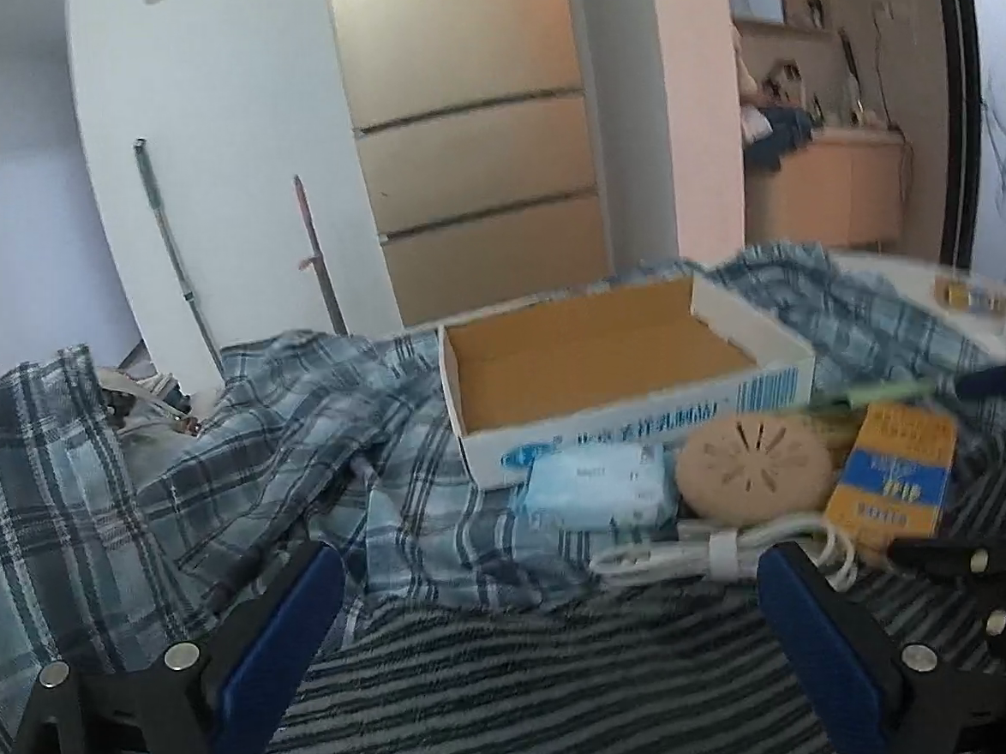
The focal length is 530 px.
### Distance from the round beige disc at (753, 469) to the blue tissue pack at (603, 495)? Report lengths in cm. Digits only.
7.7

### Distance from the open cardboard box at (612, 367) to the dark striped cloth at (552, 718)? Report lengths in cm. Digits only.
30.6

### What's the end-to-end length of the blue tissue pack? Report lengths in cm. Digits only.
7.8

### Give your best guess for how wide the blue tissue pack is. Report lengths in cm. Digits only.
4.7

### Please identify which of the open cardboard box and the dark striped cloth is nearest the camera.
dark striped cloth

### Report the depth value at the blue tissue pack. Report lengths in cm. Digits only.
26.4

